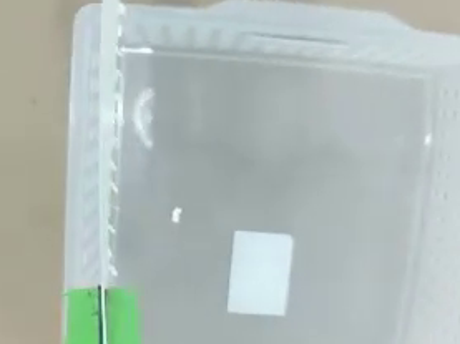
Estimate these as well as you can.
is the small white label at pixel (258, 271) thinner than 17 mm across No
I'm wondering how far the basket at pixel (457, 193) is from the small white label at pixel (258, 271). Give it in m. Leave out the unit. 0.123
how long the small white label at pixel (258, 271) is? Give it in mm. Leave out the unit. 51
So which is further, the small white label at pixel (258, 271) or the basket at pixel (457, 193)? small white label
